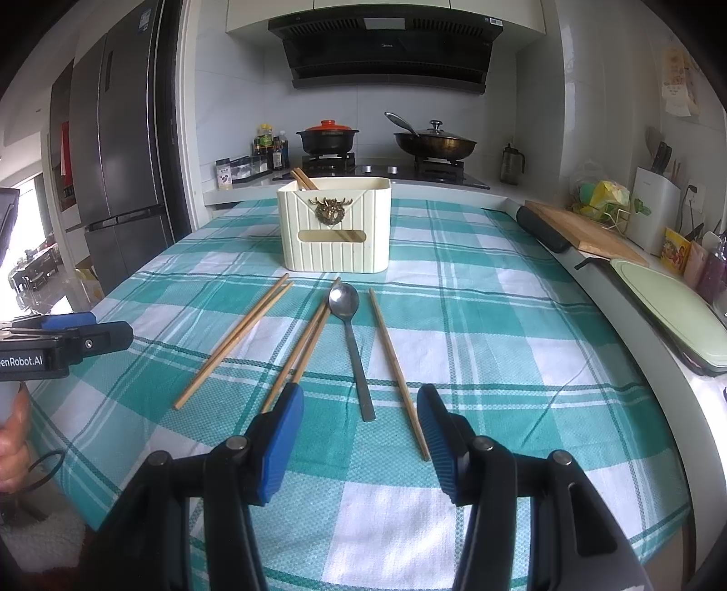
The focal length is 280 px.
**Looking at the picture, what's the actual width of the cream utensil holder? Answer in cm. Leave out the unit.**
15.7

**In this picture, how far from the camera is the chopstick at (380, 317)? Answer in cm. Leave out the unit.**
31.4

